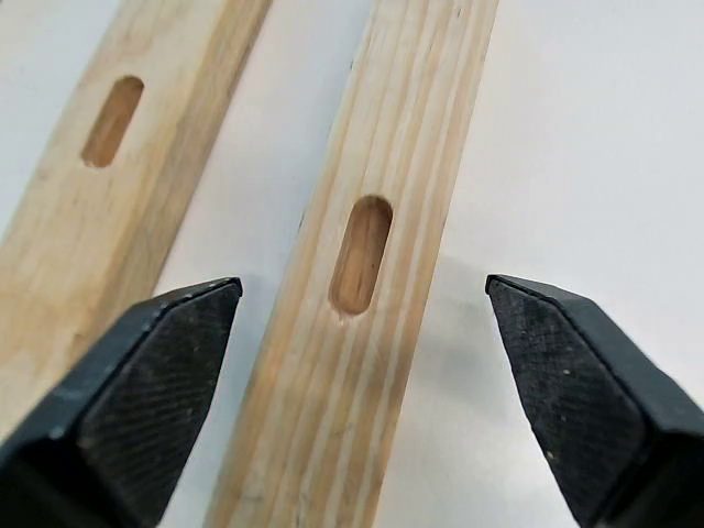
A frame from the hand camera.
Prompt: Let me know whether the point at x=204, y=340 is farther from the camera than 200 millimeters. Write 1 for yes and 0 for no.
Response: 0

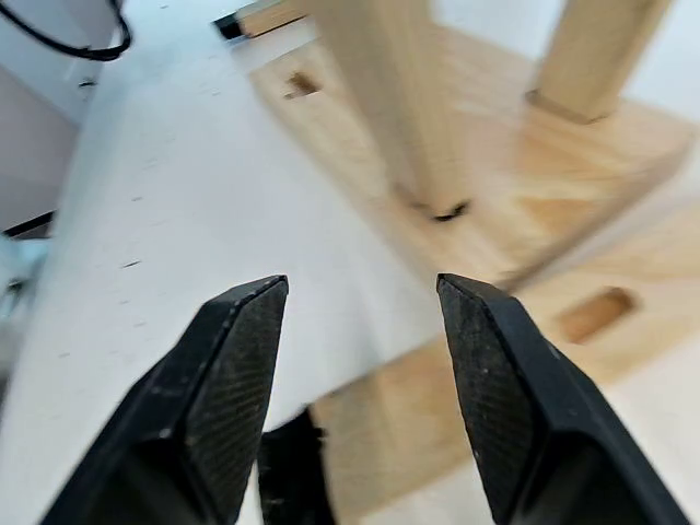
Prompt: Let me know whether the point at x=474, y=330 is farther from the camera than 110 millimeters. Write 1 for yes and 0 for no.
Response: 0

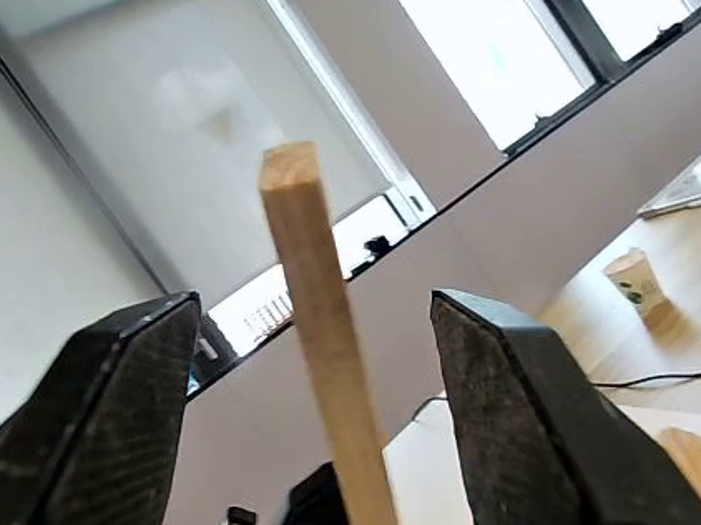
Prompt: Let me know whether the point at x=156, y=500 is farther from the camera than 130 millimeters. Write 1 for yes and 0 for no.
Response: 0

